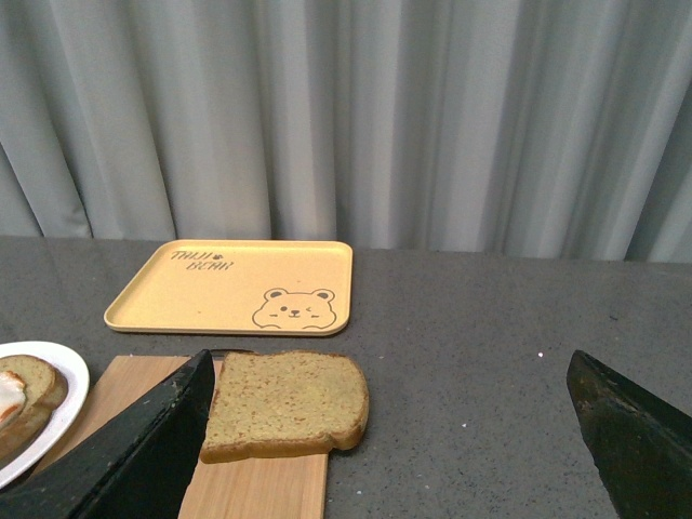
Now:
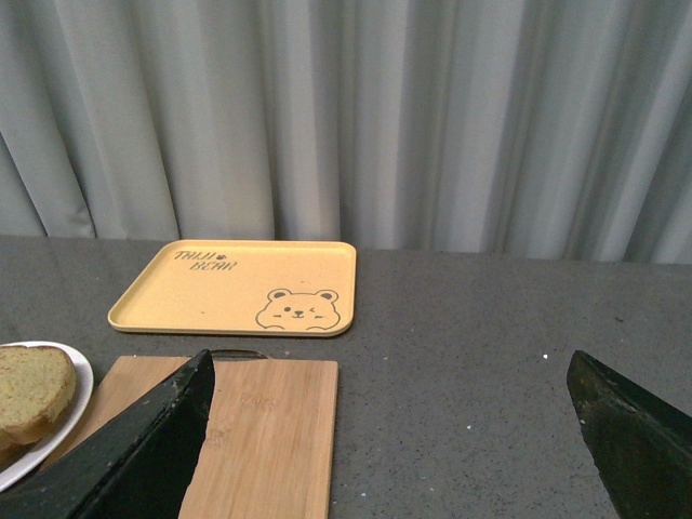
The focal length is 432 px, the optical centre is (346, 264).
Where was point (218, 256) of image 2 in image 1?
[215, 256]
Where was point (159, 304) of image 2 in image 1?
[156, 304]
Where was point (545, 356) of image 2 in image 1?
[540, 354]
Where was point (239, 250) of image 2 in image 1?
[235, 250]
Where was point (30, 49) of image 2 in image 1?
[26, 49]
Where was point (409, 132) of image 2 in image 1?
[404, 132]
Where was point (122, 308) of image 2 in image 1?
[119, 308]
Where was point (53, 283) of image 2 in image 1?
[49, 284]
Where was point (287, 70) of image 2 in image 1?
[282, 71]
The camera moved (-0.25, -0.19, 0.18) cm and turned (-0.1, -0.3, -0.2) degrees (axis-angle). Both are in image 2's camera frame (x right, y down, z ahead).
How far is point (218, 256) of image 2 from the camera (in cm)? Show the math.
In image 1: (215, 256)
Lens distortion: small
Corrected for the turn = (215, 256) rotated by (0.1, 0.3, 0.2) degrees = (217, 255)
Disparity in x = 217 - 218 = -1 px, too small to triangulate
Depth by eye ~ 69.1 cm
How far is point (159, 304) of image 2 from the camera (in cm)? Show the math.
In image 1: (156, 304)
Lens distortion: small
Corrected for the turn = (156, 304) rotated by (0.1, 0.3, 0.2) degrees = (159, 302)
Disparity in y = 302 - 304 = -2 px, too small to triangulate
Depth by eye ~ 58.1 cm
